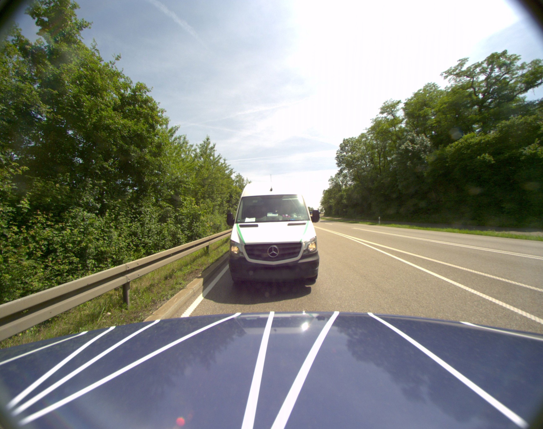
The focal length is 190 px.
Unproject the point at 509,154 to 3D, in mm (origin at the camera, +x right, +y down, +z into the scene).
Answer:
(19728, -5178, 15856)

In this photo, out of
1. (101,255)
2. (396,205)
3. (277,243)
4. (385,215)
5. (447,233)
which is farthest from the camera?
(385,215)

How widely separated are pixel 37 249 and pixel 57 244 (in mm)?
540

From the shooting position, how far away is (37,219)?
4194 mm

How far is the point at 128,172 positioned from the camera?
6.32 m

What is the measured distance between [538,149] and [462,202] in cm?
703

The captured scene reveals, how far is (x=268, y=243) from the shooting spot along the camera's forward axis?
3.69 metres

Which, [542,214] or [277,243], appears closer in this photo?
[277,243]

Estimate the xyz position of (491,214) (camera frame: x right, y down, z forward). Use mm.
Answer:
(20381, -233, 17712)

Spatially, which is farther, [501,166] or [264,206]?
[501,166]

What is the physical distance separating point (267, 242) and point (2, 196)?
4787mm

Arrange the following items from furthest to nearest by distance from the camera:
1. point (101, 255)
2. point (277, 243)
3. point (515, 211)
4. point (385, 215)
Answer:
point (385, 215) > point (515, 211) > point (101, 255) > point (277, 243)

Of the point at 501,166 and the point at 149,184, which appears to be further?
the point at 501,166

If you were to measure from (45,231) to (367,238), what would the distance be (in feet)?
43.5

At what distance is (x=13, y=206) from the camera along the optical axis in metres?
3.80

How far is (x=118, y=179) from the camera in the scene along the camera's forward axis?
649 cm

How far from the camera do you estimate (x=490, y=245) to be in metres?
8.54

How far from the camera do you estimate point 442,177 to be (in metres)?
20.8

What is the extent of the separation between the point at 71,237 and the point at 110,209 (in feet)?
5.30

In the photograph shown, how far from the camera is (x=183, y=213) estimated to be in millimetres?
10162

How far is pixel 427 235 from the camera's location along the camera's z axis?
1262 centimetres

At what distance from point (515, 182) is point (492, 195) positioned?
5.45 feet

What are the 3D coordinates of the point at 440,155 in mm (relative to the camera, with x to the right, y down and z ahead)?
(17781, -6437, 20187)
